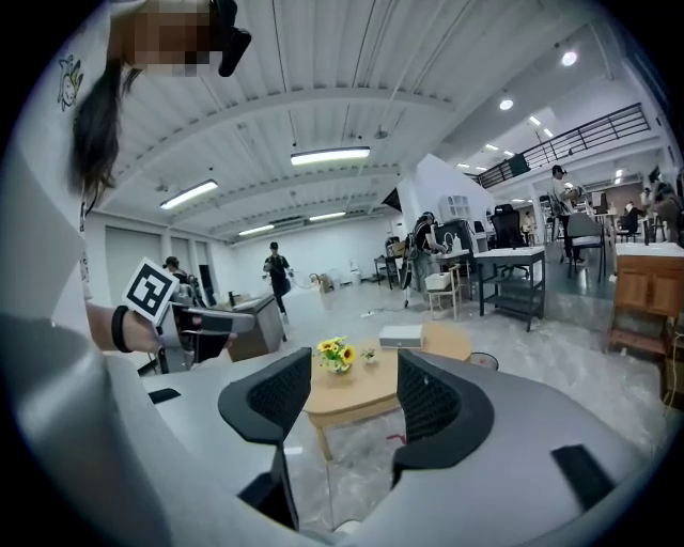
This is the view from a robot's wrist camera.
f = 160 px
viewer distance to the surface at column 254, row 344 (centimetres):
144.4
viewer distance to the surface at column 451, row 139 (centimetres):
331.2
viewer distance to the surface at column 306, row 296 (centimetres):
298.6
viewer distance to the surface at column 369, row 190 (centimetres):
458.8
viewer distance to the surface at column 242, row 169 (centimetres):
221.1
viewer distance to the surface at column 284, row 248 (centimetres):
476.8
